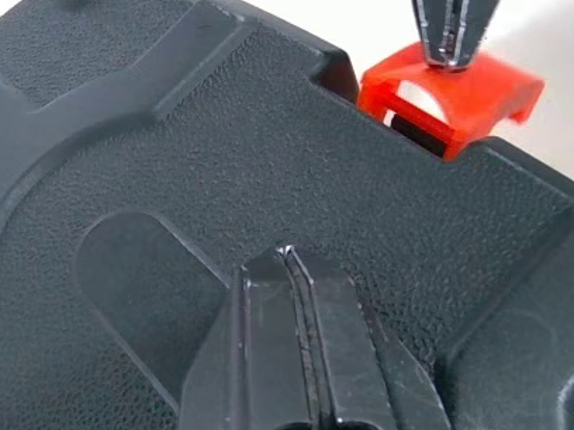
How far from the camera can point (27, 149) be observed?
13.5 centimetres

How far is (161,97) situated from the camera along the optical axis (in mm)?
132

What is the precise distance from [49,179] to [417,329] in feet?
0.30

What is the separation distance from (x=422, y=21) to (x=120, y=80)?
0.07 metres

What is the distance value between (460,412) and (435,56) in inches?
2.78

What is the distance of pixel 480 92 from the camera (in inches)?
4.77

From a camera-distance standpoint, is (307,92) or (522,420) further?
(307,92)

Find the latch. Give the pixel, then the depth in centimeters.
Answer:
(452, 96), 12.1 centimeters

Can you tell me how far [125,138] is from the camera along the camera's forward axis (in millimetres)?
132

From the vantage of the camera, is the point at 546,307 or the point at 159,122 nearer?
the point at 546,307

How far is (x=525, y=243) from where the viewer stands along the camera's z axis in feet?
0.33

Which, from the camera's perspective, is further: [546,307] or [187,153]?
[187,153]

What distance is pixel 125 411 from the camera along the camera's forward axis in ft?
0.33

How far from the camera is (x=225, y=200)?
11.8cm

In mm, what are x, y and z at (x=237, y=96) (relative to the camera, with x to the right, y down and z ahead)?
(-12, -27, 129)

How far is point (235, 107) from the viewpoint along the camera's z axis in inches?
5.05

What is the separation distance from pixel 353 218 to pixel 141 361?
4.9 centimetres

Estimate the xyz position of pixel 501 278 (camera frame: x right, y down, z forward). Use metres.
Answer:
(0.036, 0.011, 0.097)
